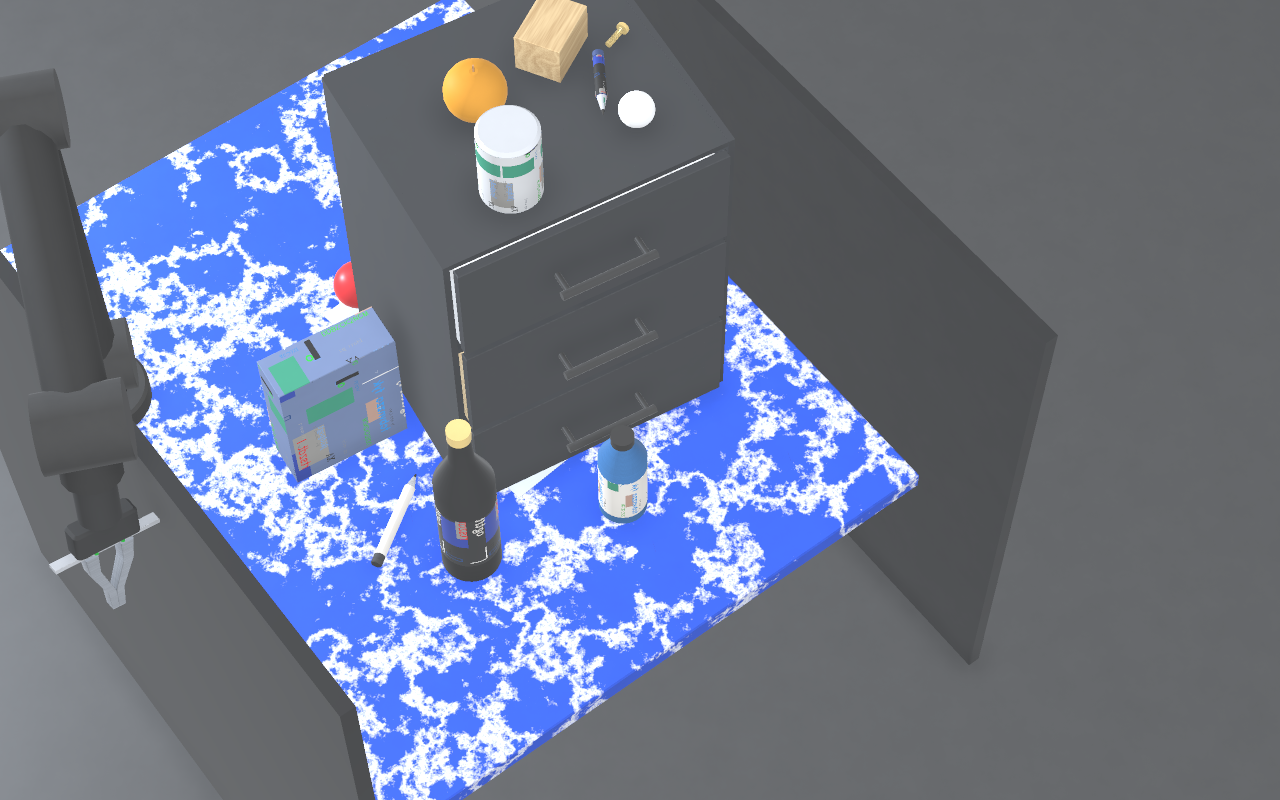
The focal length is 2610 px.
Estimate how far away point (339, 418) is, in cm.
327.5
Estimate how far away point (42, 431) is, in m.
2.78
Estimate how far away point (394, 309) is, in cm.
322.7
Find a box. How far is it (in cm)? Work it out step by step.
Location: (333, 394)
Edge pixels: (271, 424), (397, 364)
Span in the image = √((397 - 271)² + (424 - 364)²) = 140 px
True span ≈ 17.5 cm
Distance from the camera = focal length · true span / span in the image = 2610 · 17.5 / 140 = 326.2 cm
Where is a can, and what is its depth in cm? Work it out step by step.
Location: (509, 158)
Edge pixels: (506, 105), (511, 213)
Span in the image = √((511 - 506)² + (213 - 105)²) = 108 px
True span ≈ 12.4 cm
Distance from the camera = focal length · true span / span in the image = 2610 · 12.4 / 108 = 299.7 cm
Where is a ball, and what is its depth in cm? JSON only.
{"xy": [636, 109], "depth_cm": 296.2}
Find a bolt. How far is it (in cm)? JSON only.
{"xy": [618, 33], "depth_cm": 305.8}
